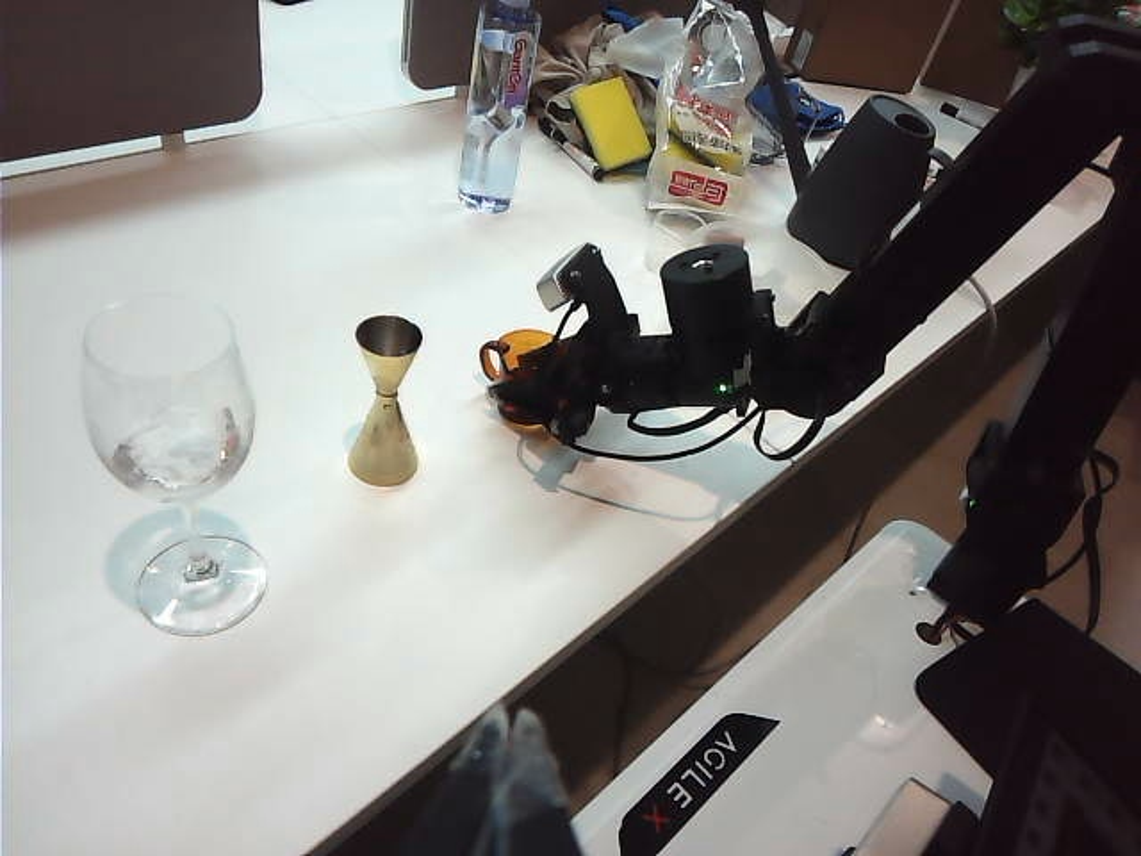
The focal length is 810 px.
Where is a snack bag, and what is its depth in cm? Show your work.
Pixel: (703, 150)
Edges: (658, 100), (749, 112)
Apparent size = √((749 - 658)² + (112 - 100)²) = 92 px
Actual size ≈ 10.8 cm
Distance from the camera = focal length · actual size / apparent size = 810 · 10.8 / 92 = 95.1 cm
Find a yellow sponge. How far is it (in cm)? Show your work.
Pixel: (603, 107)
Edges: (594, 85), (628, 163)
Apparent size = √((628 - 594)² + (163 - 85)²) = 85 px
Actual size ≈ 10.4 cm
Distance from the camera = focal length · actual size / apparent size = 810 · 10.4 / 85 = 99.1 cm
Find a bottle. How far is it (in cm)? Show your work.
Pixel: (489, 188)
Edges: (467, 100), (525, 109)
Apparent size = √((525 - 467)² + (109 - 100)²) = 59 px
Actual size ≈ 6.2 cm
Distance from the camera = focal length · actual size / apparent size = 810 · 6.2 / 59 = 85.1 cm
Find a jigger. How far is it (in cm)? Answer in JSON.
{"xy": [382, 459], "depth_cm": 58.9}
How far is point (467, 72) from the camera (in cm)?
106.6
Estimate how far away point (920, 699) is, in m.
0.573
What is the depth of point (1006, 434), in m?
0.551
